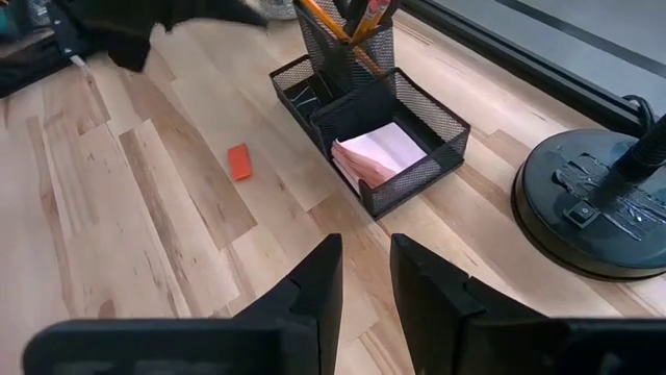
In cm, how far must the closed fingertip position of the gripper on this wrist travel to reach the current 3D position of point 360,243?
19.4

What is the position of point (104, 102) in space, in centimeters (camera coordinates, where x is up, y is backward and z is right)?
(12.2, -47.0, -32.9)

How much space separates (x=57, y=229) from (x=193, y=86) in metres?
0.230

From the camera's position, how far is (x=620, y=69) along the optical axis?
55.57 inches

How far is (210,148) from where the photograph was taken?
390mm

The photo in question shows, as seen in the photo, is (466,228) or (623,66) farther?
(623,66)

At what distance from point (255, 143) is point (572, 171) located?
30.7 centimetres

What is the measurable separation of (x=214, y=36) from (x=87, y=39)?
0.665 feet

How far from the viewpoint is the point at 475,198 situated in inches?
12.06

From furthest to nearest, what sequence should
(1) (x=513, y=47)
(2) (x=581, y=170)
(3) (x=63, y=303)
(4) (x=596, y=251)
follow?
(1) (x=513, y=47) → (3) (x=63, y=303) → (2) (x=581, y=170) → (4) (x=596, y=251)

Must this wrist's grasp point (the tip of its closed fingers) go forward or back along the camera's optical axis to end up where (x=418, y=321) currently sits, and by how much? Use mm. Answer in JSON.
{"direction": "back", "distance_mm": 29}

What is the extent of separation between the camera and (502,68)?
38.9 cm

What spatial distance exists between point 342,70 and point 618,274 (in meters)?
0.281

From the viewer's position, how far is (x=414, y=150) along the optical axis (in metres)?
0.330

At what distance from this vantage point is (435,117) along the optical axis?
0.317m

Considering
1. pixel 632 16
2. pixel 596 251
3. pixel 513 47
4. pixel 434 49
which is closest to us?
pixel 596 251

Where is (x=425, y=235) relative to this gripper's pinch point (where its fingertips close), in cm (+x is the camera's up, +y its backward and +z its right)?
(-2.1, -18.6, 6.3)

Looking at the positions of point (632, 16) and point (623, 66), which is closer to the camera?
point (623, 66)

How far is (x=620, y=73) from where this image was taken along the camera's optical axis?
139.9 cm

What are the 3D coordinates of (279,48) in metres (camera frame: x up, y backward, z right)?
(0.197, -0.474, -0.085)

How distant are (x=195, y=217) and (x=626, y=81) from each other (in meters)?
1.741

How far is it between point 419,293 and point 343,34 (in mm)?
281

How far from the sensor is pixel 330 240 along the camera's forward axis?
0.101 meters

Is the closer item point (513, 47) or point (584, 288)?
point (584, 288)

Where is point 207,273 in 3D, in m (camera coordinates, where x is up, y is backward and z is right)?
(-0.076, -0.307, -0.121)

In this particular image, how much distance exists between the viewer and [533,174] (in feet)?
0.913

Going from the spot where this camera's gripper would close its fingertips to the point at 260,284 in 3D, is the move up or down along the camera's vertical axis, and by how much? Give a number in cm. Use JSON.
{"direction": "down", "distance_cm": 6.4}
